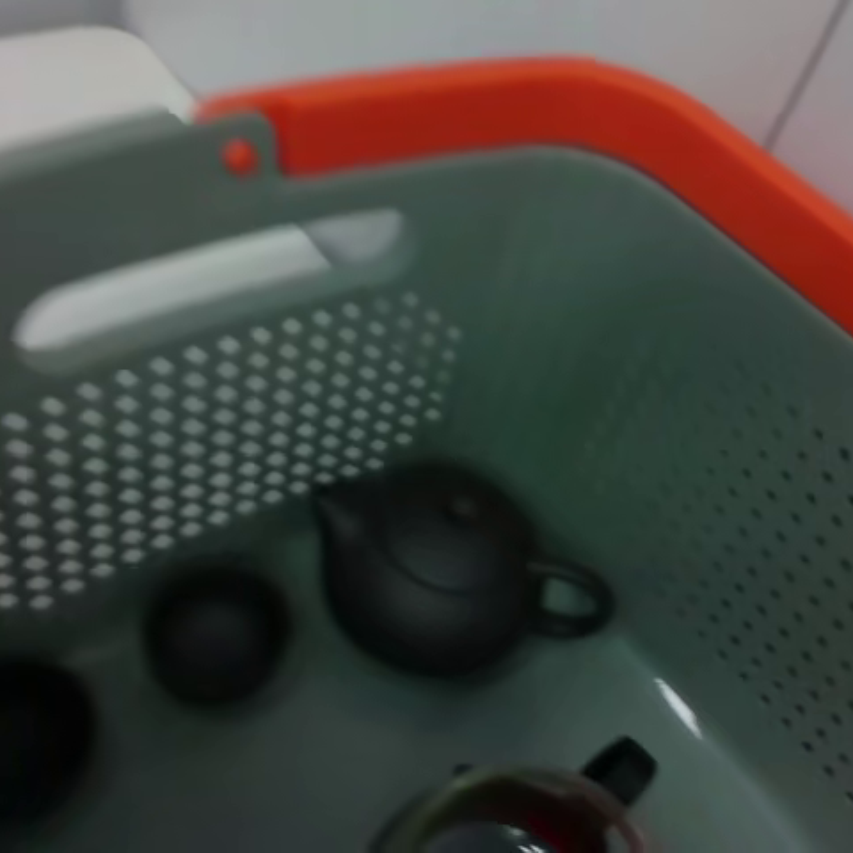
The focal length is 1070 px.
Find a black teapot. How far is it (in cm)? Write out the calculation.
Location: (436, 573)
Edges: (329, 603), (533, 535)
Size in the image = √((533 - 329)² + (603 - 535)²) = 215 px
True size ≈ 7.4 cm
Distance = focal length · true size / size in the image = 1070 · 7.4 / 215 = 36.8 cm
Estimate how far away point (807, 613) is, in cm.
33.9
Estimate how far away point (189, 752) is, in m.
0.34
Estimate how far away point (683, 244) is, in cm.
32.0
